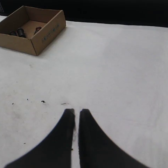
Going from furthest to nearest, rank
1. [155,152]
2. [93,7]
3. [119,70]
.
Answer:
[93,7] → [119,70] → [155,152]

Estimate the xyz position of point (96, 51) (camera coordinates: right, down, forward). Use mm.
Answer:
(30, -79, 421)

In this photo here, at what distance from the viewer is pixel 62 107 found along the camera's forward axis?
0.326 m

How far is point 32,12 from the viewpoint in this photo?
55.7 centimetres

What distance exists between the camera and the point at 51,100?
34.0 cm

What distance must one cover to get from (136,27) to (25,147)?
1.291ft

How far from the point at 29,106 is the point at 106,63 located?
19.1cm

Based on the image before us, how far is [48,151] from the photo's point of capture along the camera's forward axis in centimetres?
7.2

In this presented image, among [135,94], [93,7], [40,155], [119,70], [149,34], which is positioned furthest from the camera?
[93,7]

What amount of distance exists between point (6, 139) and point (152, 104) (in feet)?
0.856

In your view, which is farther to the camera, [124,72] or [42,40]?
[42,40]

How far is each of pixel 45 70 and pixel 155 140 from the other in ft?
0.868

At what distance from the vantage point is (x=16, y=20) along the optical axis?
521 mm

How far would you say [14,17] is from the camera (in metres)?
0.511

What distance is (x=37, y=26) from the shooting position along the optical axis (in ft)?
1.745

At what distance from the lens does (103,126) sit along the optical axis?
0.292 meters

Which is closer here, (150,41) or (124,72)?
(124,72)

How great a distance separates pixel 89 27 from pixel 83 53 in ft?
0.386

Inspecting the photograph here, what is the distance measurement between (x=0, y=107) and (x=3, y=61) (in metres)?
0.155

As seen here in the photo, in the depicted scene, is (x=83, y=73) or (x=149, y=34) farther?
(x=149, y=34)

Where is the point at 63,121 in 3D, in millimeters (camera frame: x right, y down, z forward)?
(-12, 22, 102)

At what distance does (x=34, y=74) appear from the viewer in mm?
398

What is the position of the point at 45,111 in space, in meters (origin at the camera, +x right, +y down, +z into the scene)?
(-0.073, 0.052, 0.325)
